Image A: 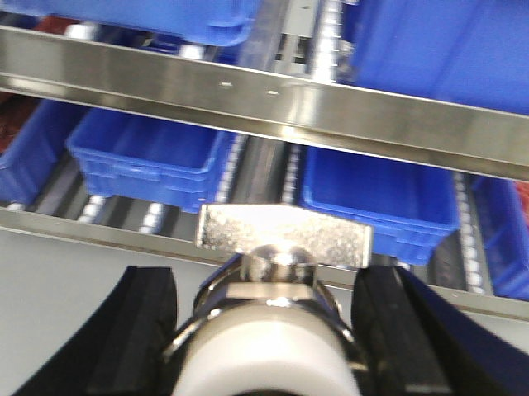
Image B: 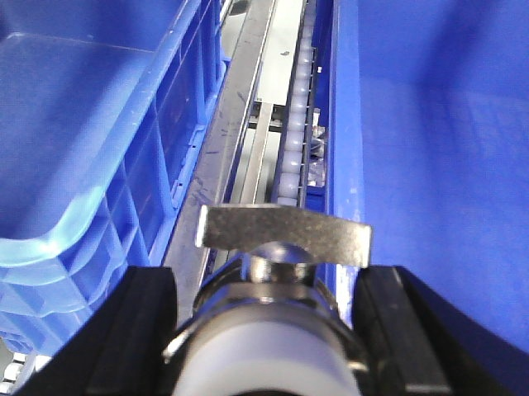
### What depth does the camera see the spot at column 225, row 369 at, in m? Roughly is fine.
0.07 m

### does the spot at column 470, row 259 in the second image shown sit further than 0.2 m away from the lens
Yes

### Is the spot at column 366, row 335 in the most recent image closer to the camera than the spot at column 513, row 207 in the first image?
Yes

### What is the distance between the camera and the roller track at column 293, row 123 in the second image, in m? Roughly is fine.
0.53 m

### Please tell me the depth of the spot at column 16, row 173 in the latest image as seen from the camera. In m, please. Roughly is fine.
0.43 m

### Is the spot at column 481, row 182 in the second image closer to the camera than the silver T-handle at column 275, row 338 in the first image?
No

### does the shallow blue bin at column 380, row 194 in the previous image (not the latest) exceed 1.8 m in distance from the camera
No

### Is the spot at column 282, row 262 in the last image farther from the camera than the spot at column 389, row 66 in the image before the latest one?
No

